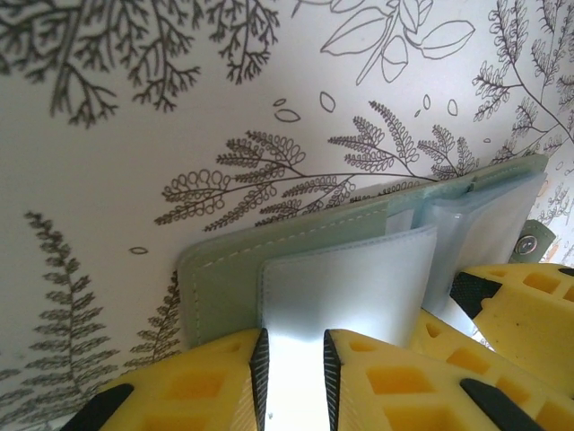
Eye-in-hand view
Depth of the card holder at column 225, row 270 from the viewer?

I'd estimate 7.8 cm.

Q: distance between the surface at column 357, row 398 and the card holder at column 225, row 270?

I'd say 3.7 cm.

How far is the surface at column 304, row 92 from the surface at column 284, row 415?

roughly 9.6 cm

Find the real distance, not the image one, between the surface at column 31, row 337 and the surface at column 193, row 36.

Around 6.0 cm, point to point.

